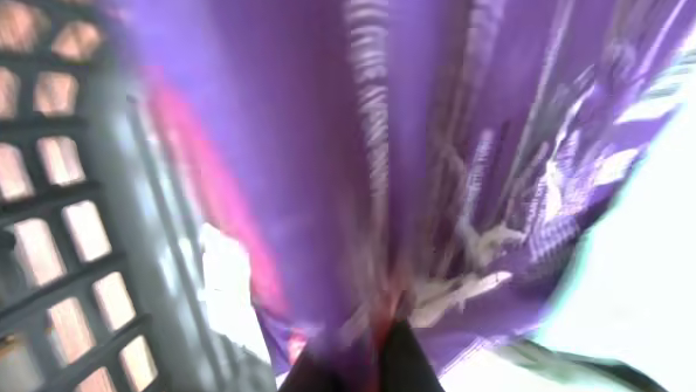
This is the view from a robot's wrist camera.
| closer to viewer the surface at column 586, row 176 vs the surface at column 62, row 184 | surface at column 586, row 176 |
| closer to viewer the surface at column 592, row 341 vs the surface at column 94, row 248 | surface at column 592, row 341 |
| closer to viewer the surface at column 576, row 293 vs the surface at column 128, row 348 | surface at column 576, row 293 |
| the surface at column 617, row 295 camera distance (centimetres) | 13.7 |
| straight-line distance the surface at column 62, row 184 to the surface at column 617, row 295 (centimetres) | 22.7 |
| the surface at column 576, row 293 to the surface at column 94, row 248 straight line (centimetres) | 20.5 |
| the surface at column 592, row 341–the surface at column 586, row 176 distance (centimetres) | 6.1 |
